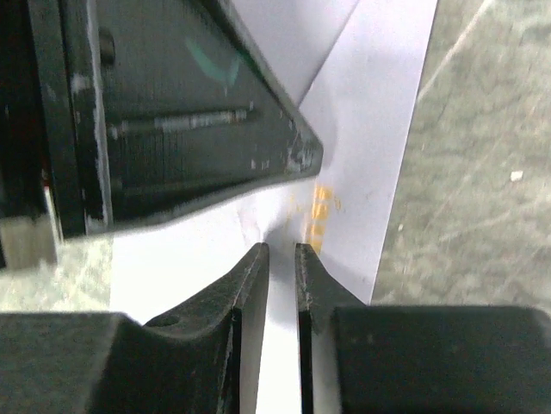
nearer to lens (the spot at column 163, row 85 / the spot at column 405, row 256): The spot at column 163, row 85
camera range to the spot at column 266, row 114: 11.3 centimeters
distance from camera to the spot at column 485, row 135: 13.7 centimeters
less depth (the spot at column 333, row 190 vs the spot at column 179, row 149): The spot at column 179, row 149
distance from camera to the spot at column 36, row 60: 6.4 centimeters
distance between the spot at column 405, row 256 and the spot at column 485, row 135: 5.6 centimeters
